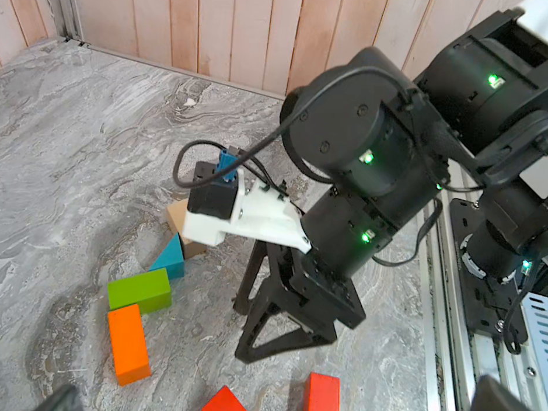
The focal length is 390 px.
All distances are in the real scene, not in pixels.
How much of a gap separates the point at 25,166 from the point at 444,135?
0.521 m

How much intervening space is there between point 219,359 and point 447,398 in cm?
23.8

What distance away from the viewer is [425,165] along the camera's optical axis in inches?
9.03

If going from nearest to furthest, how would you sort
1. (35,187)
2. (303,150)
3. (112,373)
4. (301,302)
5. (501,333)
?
(303,150) < (301,302) < (112,373) < (501,333) < (35,187)

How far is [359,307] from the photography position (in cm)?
28.9

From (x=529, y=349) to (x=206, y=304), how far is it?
0.376 meters

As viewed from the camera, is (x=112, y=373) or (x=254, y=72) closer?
(x=112, y=373)

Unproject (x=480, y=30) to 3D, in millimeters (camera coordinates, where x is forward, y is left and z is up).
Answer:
(245, -134, 107)

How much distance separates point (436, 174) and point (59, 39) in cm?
73.6

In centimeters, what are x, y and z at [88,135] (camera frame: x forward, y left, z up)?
(57.0, 27.1, 9.8)

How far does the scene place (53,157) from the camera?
0.534 meters

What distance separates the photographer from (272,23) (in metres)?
0.683

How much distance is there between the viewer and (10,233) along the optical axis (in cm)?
45.8

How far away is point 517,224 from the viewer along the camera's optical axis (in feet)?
1.417

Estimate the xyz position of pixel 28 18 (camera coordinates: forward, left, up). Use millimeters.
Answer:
(665, 430, 307)

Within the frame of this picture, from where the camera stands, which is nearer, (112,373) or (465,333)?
(112,373)

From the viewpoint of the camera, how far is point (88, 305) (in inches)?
16.66

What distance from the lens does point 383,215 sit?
26.6cm

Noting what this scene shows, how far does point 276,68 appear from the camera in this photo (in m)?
0.741

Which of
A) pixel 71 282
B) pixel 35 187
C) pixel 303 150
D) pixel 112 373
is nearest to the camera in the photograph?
pixel 303 150

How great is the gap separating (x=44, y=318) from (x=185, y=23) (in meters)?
0.527

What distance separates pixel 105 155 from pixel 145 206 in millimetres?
108

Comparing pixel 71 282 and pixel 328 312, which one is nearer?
pixel 328 312
